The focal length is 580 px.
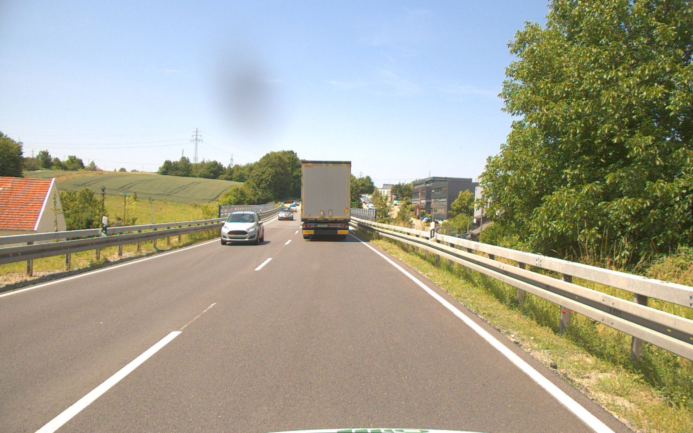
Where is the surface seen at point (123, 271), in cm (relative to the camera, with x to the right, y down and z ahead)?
(-591, 144, 1508)

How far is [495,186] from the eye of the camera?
922 inches

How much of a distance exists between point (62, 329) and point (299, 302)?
375 cm

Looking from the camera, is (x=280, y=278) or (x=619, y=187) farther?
(x=619, y=187)

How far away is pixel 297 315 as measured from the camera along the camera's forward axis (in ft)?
28.5

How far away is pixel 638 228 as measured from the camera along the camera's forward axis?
1686 centimetres

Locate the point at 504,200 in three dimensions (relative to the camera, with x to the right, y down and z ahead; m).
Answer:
(6.03, -0.48, 23.14)

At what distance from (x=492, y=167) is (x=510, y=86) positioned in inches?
135

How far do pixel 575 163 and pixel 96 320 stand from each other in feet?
51.3

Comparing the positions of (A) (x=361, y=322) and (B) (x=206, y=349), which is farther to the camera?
(A) (x=361, y=322)

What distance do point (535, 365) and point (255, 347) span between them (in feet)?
10.0

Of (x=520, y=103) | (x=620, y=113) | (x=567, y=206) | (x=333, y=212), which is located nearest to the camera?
(x=567, y=206)

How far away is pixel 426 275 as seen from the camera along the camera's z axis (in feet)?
47.5

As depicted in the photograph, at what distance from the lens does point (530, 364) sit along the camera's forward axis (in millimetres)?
5928

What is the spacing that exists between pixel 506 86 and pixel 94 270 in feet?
57.5

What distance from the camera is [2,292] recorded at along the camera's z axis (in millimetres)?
10907

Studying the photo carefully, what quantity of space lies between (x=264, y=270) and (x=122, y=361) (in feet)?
30.8

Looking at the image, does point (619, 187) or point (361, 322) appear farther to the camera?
point (619, 187)

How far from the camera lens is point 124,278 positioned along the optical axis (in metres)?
13.5

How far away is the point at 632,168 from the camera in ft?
51.7

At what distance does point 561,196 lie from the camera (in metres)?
17.9

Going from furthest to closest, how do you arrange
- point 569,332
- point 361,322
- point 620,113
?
point 620,113 → point 361,322 → point 569,332

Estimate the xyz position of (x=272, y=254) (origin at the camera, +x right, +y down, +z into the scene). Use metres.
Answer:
(-2.87, 1.43, 21.00)
